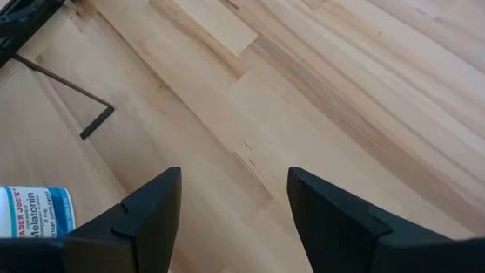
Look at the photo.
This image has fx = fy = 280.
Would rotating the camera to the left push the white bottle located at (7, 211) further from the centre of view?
No
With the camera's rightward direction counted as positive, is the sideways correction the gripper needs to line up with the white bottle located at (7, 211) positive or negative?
Negative
